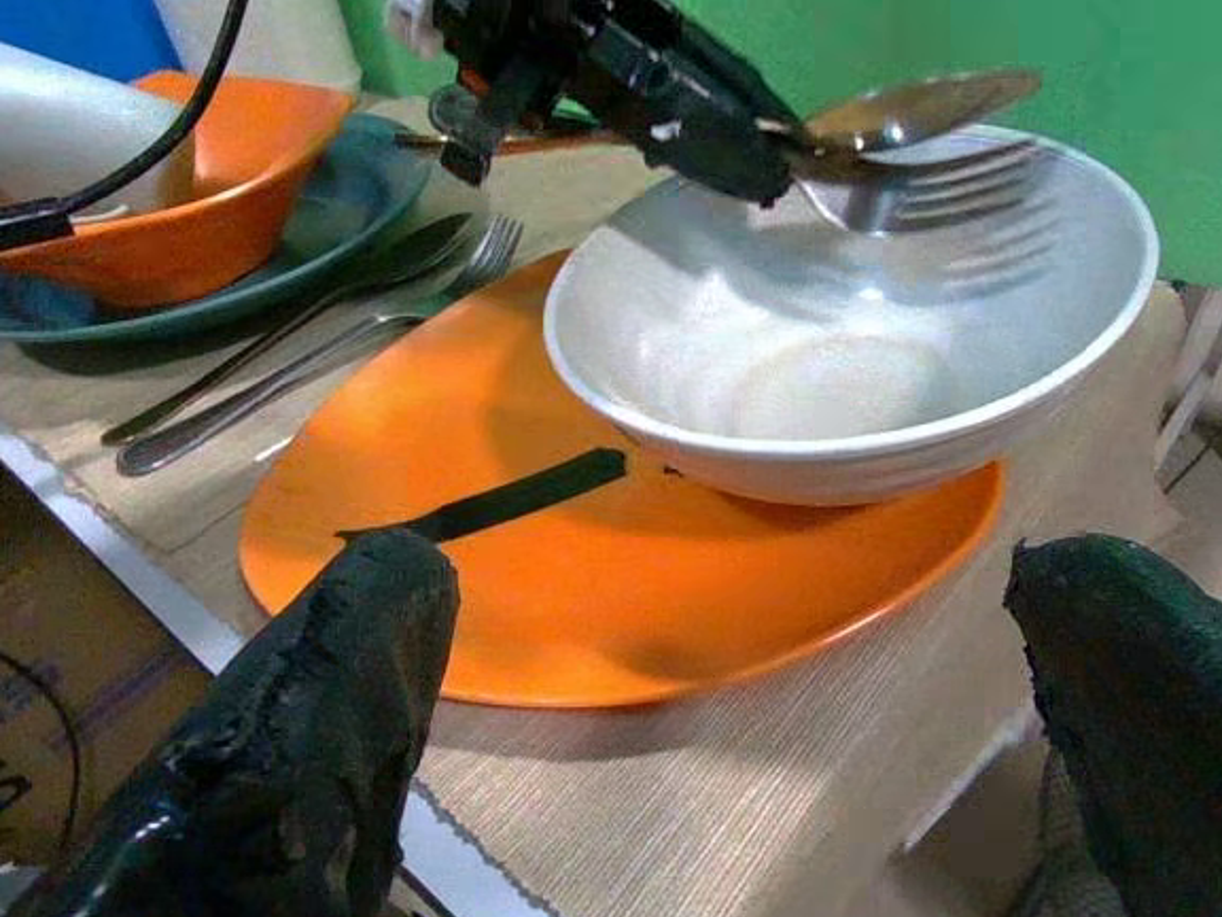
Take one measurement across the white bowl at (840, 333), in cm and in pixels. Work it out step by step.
Physical span ≈ 13.6 cm
Endpoints: (555, 364), (1144, 301)
Apparent span = √((1144 - 555)² + (364 - 301)²) = 592 px
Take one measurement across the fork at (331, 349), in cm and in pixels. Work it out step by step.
Physical span ≈ 18.9 cm
Endpoints: (129, 475), (520, 233)
Apparent span = √((520 - 129)² + (475 - 233)²) = 460 px
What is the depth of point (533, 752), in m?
0.20
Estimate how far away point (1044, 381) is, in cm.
17.0
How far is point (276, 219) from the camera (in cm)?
37.3
